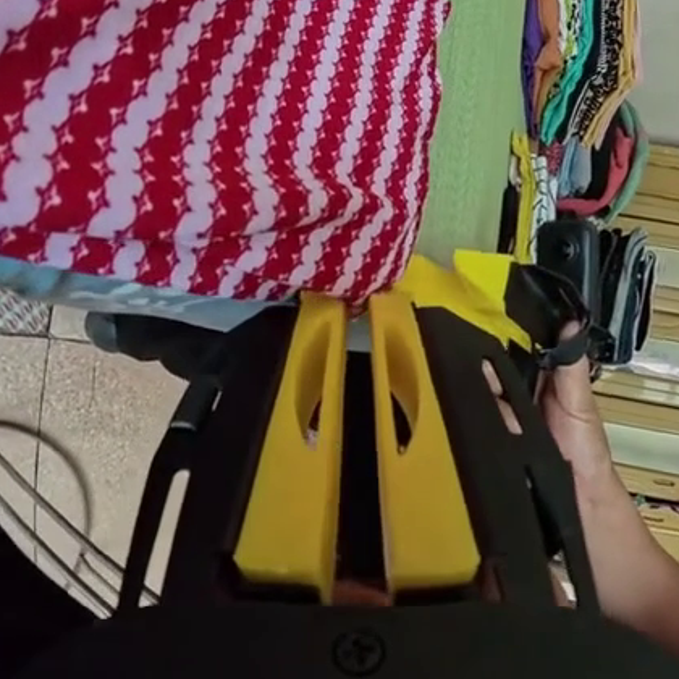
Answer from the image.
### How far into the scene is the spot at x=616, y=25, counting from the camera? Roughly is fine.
Roughly 30 inches

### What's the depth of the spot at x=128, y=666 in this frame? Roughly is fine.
Roughly 2 inches

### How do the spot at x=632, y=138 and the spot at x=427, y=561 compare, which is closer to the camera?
The spot at x=427, y=561

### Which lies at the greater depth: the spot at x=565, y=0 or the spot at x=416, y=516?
The spot at x=565, y=0

